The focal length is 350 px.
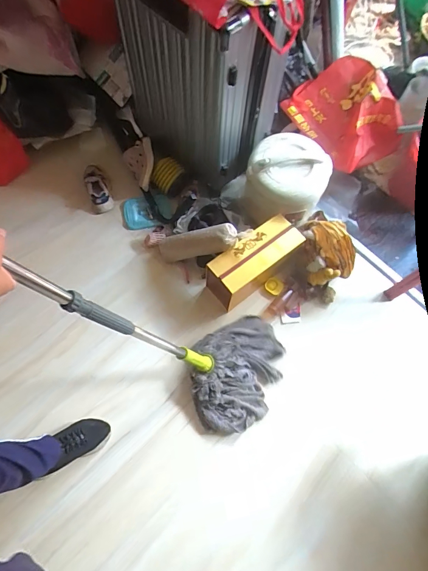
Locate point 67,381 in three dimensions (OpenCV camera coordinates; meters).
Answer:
(-0.461, 0.302, 1.108)

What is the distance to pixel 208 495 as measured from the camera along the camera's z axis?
0.998 m

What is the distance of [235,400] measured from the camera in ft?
3.474

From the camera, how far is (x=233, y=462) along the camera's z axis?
1.023 metres

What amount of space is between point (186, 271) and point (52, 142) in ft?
2.496

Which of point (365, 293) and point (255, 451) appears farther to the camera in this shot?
point (365, 293)

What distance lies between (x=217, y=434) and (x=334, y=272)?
617 mm

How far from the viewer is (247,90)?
922 mm

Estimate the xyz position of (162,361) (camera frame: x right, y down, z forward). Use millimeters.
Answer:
(-164, 239, 1116)

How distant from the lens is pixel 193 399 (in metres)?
1.081

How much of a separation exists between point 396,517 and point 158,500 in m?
0.663

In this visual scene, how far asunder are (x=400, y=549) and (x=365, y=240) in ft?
3.173

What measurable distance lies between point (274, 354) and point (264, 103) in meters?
0.765

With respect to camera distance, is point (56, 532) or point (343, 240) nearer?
point (56, 532)

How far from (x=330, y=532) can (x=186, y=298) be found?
79.6 centimetres

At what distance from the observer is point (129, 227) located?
4.316 ft

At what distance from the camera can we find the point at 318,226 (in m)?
1.158

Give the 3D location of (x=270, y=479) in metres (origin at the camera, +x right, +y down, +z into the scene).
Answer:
(0.162, 0.552, 1.005)

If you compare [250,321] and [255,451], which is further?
[250,321]

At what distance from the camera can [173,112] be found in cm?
123.3

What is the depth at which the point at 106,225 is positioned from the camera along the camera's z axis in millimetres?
1298
